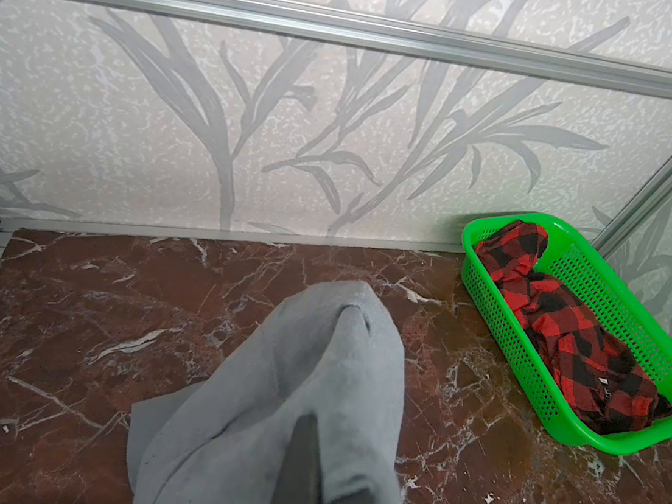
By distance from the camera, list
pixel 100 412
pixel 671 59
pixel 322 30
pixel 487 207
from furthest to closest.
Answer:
1. pixel 487 207
2. pixel 671 59
3. pixel 100 412
4. pixel 322 30

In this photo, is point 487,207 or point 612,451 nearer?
point 612,451

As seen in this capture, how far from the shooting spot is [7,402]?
1.690ft

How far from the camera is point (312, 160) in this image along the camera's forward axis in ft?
2.228

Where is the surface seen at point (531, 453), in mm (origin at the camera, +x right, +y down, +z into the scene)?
(281, 268, 631)

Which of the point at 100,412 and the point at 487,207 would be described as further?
the point at 487,207

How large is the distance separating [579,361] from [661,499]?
0.633ft

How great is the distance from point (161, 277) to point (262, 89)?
0.324 meters

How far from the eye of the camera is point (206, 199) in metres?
0.712

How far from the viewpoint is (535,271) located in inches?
32.07

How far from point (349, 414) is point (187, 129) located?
597mm

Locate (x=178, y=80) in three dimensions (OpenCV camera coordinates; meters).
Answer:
(-0.219, -0.225, 0.545)

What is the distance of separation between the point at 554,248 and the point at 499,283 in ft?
0.554

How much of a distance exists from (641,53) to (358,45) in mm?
443

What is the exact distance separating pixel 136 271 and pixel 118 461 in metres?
0.262

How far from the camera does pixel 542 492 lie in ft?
1.975

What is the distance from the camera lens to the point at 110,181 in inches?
25.81

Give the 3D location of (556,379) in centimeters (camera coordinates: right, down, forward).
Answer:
(33.2, 17.6, 64.9)

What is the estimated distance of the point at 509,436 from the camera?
0.638 m

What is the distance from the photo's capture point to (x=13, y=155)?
595mm

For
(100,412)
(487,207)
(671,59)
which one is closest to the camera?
(100,412)

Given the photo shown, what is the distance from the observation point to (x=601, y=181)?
0.801m

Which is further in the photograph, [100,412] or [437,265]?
[437,265]
